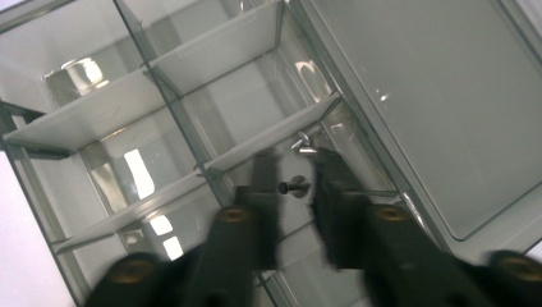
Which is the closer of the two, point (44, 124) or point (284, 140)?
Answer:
Point (44, 124).
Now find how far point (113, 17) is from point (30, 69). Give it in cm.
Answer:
5.5 cm.
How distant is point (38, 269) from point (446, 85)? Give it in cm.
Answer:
23.9 cm.
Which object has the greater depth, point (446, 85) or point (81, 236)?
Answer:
Point (446, 85).
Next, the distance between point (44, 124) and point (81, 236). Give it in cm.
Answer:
4.9 cm.
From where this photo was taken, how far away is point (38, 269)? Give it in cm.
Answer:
14.4 cm.
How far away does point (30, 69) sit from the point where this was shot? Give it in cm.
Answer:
15.7 cm.
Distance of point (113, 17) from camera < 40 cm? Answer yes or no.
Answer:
Yes.
